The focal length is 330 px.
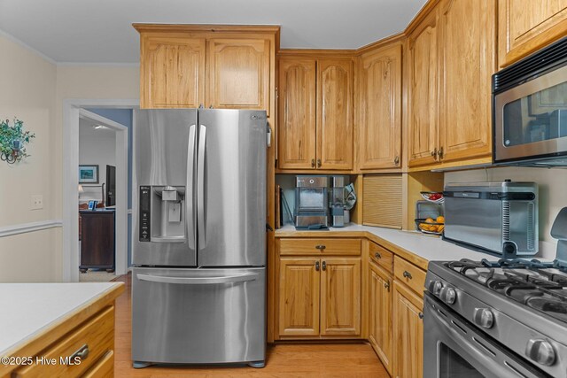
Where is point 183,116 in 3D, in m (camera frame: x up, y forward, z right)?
(0.48, 2.17, -0.65)

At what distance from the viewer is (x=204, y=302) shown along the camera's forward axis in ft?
7.18

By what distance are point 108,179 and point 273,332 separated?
193 inches

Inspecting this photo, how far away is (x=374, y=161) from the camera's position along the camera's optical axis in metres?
2.72

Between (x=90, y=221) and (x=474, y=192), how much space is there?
4.93m

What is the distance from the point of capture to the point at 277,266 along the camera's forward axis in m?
2.52

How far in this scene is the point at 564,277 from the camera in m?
1.11

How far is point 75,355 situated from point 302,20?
7.48ft

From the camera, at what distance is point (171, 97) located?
7.97 feet

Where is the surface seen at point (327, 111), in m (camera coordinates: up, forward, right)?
(0.66, 2.84, 0.38)

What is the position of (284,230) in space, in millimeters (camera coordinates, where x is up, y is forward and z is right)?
(-324, 2572, 10)

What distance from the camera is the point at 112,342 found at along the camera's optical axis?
1118mm

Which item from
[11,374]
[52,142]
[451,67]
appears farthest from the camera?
[52,142]

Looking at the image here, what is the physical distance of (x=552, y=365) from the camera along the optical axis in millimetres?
749

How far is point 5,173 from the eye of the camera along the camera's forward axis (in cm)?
264

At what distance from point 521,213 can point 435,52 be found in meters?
1.09

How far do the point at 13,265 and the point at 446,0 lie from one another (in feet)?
12.1

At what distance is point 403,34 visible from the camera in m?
2.50

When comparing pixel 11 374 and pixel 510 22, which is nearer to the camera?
pixel 11 374

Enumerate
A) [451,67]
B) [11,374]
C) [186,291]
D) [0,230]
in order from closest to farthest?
[11,374] → [451,67] → [186,291] → [0,230]

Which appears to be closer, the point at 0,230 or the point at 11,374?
the point at 11,374

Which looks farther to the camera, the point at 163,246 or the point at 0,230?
the point at 0,230

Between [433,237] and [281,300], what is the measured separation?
46.8 inches
